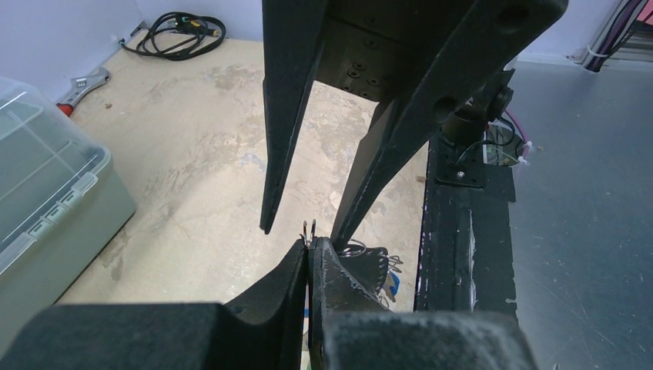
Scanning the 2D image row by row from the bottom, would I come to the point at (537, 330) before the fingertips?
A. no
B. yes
B.
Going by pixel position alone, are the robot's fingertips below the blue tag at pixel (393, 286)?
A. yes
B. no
B.
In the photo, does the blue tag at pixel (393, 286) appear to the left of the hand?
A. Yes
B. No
B.
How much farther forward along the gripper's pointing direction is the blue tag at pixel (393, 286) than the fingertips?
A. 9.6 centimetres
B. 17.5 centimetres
A.
